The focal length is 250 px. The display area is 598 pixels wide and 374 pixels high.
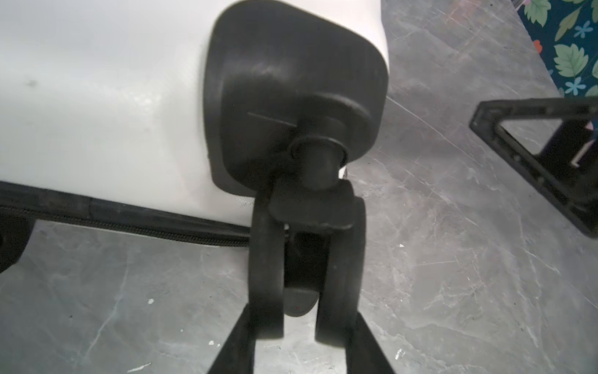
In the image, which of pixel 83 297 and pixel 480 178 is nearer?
pixel 83 297

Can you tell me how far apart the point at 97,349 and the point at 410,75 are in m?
0.523

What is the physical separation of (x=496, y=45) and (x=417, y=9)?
182mm

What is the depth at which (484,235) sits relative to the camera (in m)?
0.349

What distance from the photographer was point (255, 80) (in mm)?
75

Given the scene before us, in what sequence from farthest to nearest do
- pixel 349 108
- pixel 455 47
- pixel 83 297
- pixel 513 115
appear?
pixel 455 47, pixel 83 297, pixel 513 115, pixel 349 108

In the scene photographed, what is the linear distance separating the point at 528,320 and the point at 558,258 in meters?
0.116

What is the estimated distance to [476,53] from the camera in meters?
0.474

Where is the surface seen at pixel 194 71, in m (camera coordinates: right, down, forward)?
(-0.034, -0.035, 0.082)

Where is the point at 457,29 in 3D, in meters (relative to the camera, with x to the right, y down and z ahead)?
(0.317, -0.293, 0.484)

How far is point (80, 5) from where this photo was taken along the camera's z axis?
8.1 centimetres

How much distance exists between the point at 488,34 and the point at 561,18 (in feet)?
0.614

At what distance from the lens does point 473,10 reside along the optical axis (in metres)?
0.518

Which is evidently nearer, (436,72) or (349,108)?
(349,108)

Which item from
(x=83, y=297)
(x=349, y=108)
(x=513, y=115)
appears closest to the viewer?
(x=349, y=108)

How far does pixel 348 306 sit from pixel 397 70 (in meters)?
0.432

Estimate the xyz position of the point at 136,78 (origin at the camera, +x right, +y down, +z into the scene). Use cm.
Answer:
(-5.3, -3.3, 8.1)

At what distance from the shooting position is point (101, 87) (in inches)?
3.19

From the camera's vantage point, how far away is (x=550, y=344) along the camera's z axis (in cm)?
31.8

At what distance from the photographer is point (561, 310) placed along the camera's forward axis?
0.337 meters

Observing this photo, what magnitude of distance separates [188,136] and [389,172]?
0.306 meters

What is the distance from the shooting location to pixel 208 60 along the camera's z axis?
75mm

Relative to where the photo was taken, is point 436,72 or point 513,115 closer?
point 513,115
